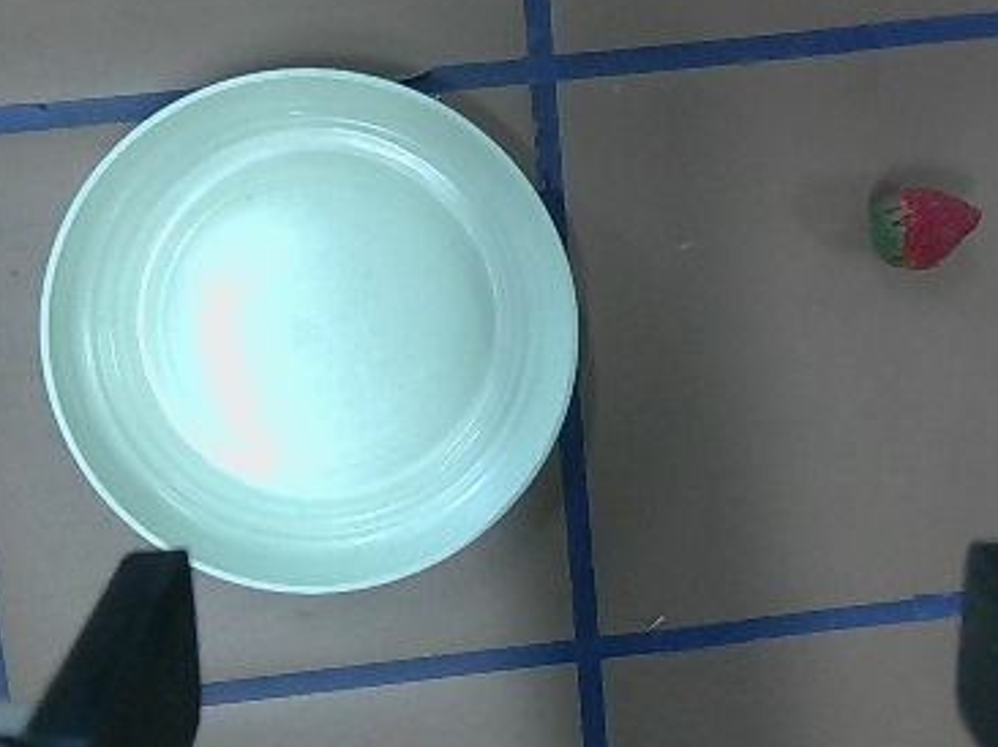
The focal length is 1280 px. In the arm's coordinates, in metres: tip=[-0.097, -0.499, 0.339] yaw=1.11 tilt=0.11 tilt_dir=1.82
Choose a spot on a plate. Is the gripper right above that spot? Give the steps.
Plate: at (309, 309)
Where the gripper would land: (464, 247)
Gap right in the picture ≈ -0.060 m
Gap up in the picture ≈ -0.023 m
Picture right, in the arm's axes = (cos(yaw), sin(yaw)) = (cos(1.11), sin(1.11)) = (0.445, 0.896)
Picture up, in the arm's axes = (-sin(yaw), cos(yaw)) = (-0.896, 0.445)
Move = gap right * picture right + gap up * picture up = -0.060 * (0.445, 0.896) + (-0.023) * (-0.896, 0.445) = (-0.006, -0.064) m
Target = tip + move = (-0.097, -0.499) + (-0.006, -0.064) = (-0.103, -0.563) m
Length of the move = sqrt((-0.006)^2 + (-0.064)^2) = 0.064 m
Lined up (within 0.02 m)? 0.064 >= 0.02, so no
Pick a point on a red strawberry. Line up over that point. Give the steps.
Red strawberry: at (920, 224)
Where the gripper would land: (464, 247)
Gap right in the picture ≈ 0.169 m
Gap up in the picture ≈ 0.007 m
Picture right, in the arm's axes = (cos(yaw), sin(yaw)) = (cos(1.11), sin(1.11)) = (0.445, 0.896)
Picture up, in the arm's axes = (-sin(yaw), cos(yaw)) = (-0.896, 0.445)
Move = gap right * picture right + gap up * picture up = 0.169 * (0.445, 0.896) + 0.007 * (-0.896, 0.445) = (0.069, 0.155) m
Target = tip + move = (-0.097, -0.499) + (0.069, 0.155) = (-0.028, -0.344) m
Length of the move = sqrt(0.069^2 + 0.155^2) = 0.170 m
Lined up before the move (within 0.02 m)? 0.170 >= 0.02, so no
